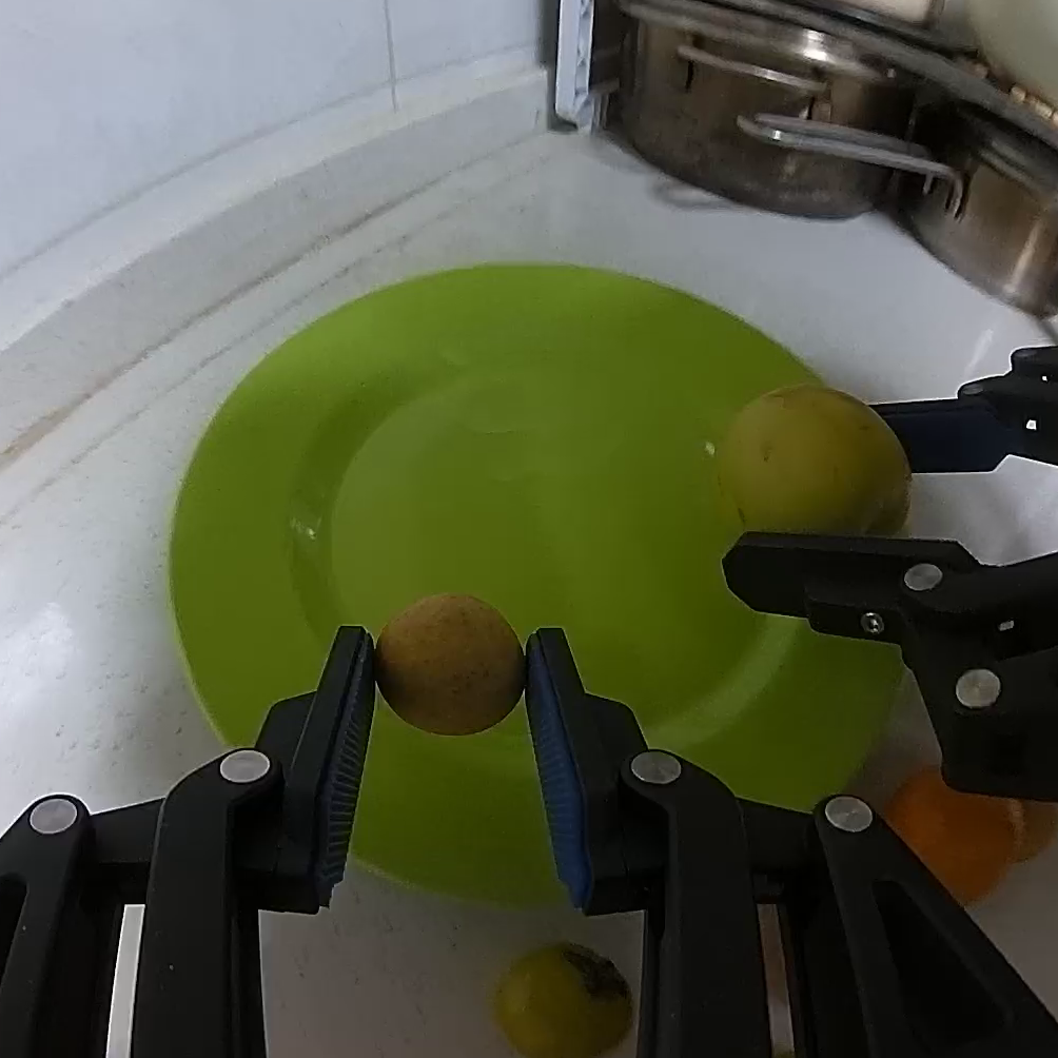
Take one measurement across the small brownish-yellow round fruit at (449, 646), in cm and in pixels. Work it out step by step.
Actual span ≈ 2.7 cm
Opposite edges: (449, 594), (449, 736)
Span in the image = 736 - 594 = 142 px
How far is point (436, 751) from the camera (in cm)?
14.1
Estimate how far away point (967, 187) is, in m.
0.256
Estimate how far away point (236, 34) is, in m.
0.212
